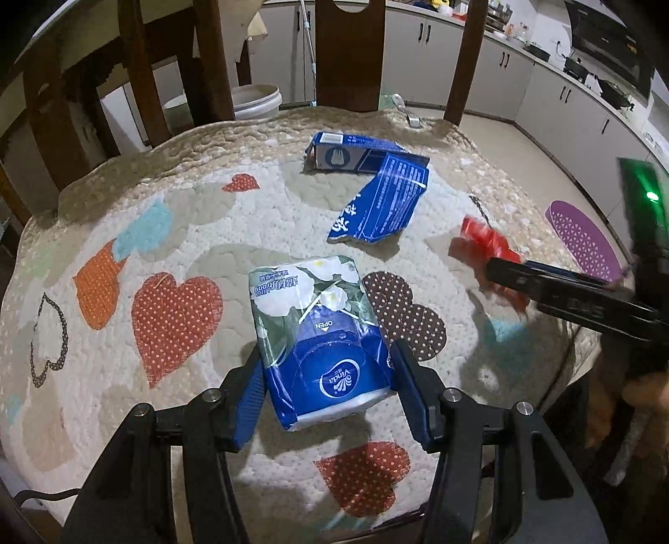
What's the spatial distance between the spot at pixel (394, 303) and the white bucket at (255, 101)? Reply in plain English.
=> The estimated distance from the white bucket at (255, 101) to the spot at pixel (394, 303) is 31.7 inches.
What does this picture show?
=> A gripper's two dark jaws reach toward a blue and white package on a table with a heart-patterned quilted cover, with kitchen cabinets in the background.
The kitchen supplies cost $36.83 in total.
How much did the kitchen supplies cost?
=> The kitchen supplies cost $36.83.
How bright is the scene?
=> Fairly bright, with some dark areas.
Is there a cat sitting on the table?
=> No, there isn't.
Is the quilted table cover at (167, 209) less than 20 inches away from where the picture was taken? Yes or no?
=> Yes
